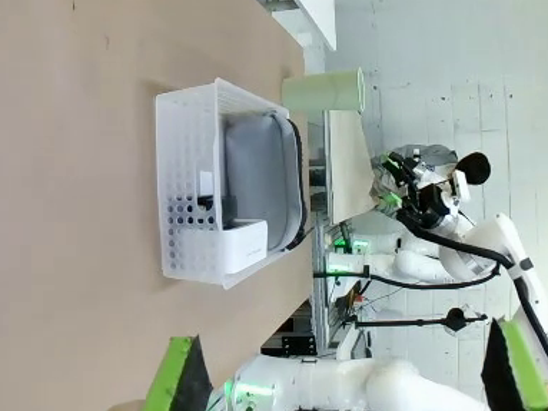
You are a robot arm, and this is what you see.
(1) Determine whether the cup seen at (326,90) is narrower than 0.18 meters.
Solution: Yep
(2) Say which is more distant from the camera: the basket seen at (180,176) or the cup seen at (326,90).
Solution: cup
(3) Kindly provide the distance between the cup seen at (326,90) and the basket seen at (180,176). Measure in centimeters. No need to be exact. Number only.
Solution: 53
